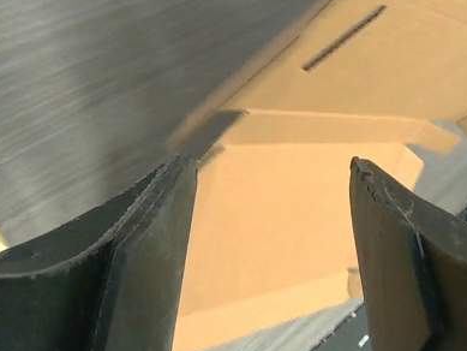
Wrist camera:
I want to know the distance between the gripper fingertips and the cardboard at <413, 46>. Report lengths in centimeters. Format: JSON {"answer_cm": 11.8}
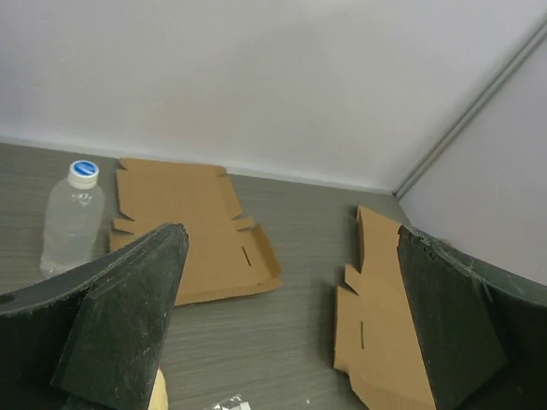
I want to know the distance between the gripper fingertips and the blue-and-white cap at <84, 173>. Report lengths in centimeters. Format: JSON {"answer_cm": 38.0}
